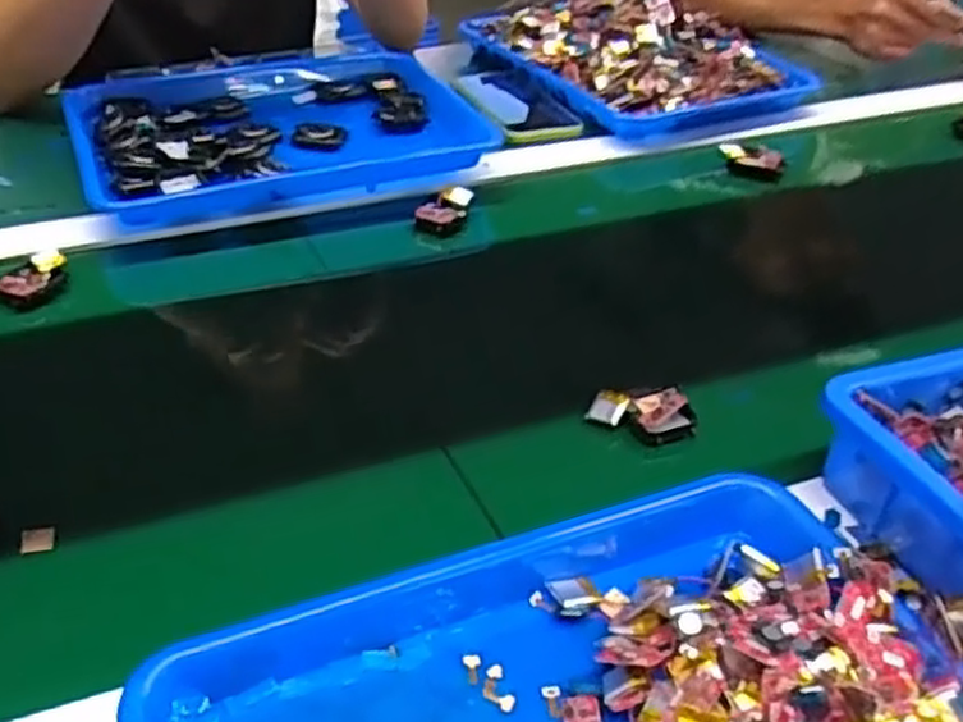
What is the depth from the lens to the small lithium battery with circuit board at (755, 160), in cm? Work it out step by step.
Edges: (718, 151), (785, 162)
Real span parallel to the image plane ≈ 6.0 cm
Apparent span = sqrt((785 - 718)^2 + (162 - 151)^2) = 68 px
Focal length ≈ 940 px
Distance = focal length * real span / apparent span = 940 * 6.0 / 68 = 82.9 cm
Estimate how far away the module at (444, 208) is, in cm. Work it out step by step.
Edges: (418, 230), (473, 192)
Real span parallel to the image plane ≈ 5.4 cm
Apparent span = sqrt((473 - 418)^2 + (230 - 192)^2) = 67 px
Distance = focal length * real span / apparent span = 940 * 5.4 / 67 = 75.8 cm
